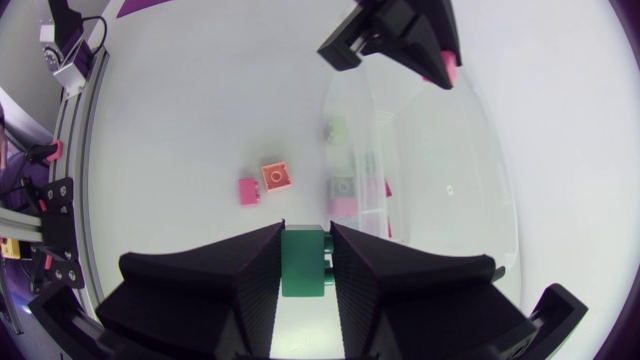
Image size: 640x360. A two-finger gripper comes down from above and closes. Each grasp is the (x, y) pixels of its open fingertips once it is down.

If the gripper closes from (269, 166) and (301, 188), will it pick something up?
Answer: No

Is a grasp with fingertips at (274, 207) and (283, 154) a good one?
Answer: Yes

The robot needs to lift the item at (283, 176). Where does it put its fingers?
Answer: [[266, 153], [284, 207]]

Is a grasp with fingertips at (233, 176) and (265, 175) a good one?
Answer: No

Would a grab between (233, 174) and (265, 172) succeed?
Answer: No

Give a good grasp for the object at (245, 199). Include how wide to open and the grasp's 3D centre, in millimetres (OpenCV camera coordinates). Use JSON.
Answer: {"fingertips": [[232, 197], [265, 193]], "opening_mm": 43, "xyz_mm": [-79, 34, 281]}

